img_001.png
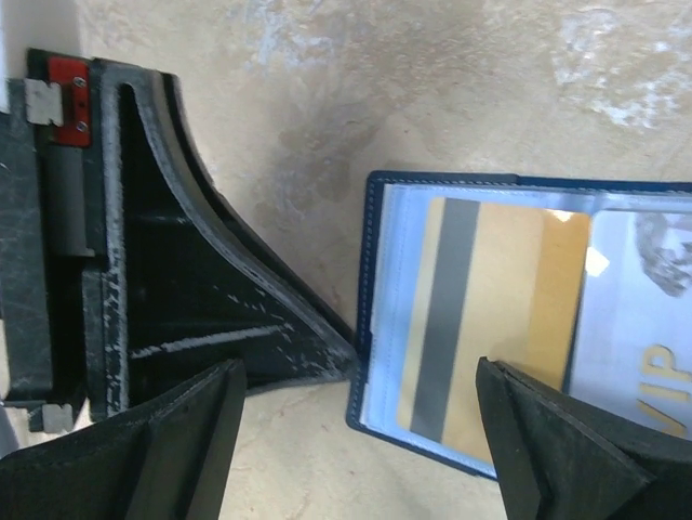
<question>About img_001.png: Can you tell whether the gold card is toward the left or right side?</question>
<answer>right</answer>
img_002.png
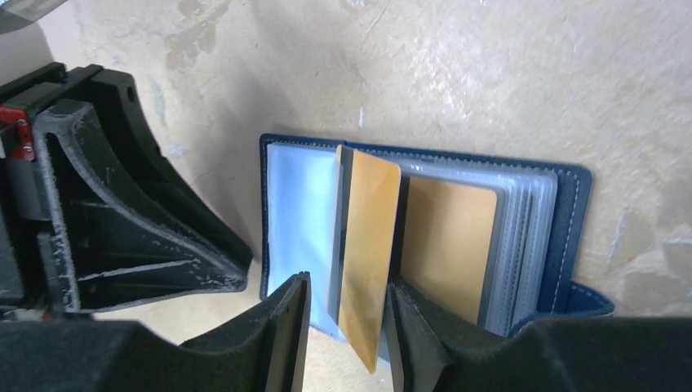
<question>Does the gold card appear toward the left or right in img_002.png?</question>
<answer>right</answer>
